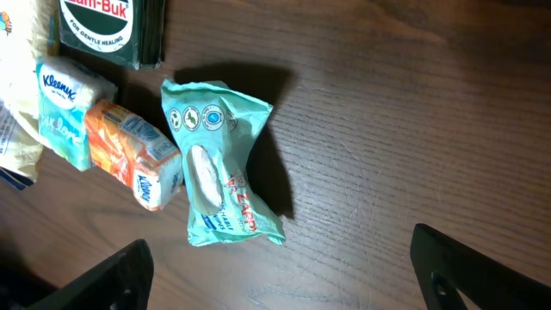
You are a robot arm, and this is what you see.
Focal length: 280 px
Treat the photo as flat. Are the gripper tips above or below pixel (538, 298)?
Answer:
Above
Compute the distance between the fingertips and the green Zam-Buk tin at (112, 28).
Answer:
6.4 inches
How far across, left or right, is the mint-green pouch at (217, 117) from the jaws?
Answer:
Left by 1.2 inches
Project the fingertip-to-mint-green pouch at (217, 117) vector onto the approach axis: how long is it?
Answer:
3.0 inches
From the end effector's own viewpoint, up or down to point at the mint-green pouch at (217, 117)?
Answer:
Up
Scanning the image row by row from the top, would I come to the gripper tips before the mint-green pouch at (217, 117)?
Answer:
No
